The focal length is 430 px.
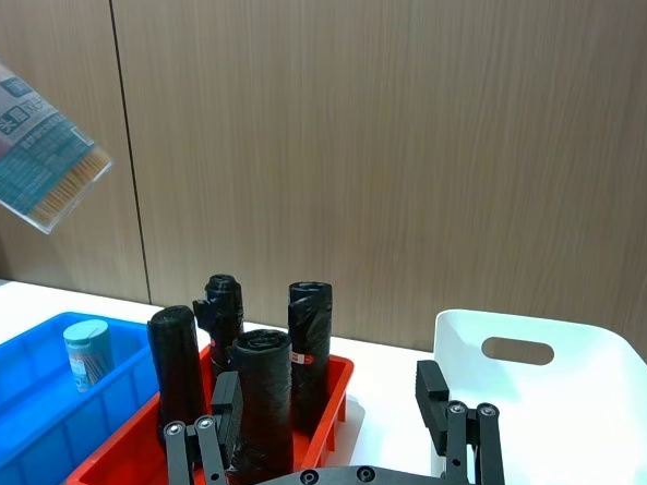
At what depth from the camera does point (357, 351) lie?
62.7cm

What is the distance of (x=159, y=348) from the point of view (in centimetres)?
36.7

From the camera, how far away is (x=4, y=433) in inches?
17.76

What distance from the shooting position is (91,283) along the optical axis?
774 millimetres

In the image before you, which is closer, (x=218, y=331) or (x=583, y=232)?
(x=218, y=331)

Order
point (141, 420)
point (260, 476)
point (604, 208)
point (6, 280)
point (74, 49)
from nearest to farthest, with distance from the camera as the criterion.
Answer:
point (260, 476)
point (141, 420)
point (604, 208)
point (74, 49)
point (6, 280)

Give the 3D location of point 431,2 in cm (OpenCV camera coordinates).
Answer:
(12.5, -27.8, 49.7)

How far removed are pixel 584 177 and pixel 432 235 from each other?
0.617 feet

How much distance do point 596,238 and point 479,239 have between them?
5.25 inches

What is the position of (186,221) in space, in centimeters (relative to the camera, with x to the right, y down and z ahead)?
(-21.8, -3.3, 67.8)

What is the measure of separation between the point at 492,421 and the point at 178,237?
0.628m

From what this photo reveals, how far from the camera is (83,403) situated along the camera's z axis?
1.324ft

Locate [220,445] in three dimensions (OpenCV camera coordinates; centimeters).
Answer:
(-3.2, 6.3, 13.2)

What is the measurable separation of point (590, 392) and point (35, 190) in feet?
1.783

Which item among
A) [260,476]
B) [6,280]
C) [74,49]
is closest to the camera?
[260,476]

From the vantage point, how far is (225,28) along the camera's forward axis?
1.877 feet

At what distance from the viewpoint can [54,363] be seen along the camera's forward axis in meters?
0.546

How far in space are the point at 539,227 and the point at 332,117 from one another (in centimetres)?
29.7

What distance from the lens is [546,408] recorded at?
1.615 ft

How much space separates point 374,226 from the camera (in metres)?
0.594

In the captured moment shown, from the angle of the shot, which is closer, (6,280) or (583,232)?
(583,232)

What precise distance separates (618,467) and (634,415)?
5.2 centimetres

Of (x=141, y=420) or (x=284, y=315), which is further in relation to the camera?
(x=284, y=315)
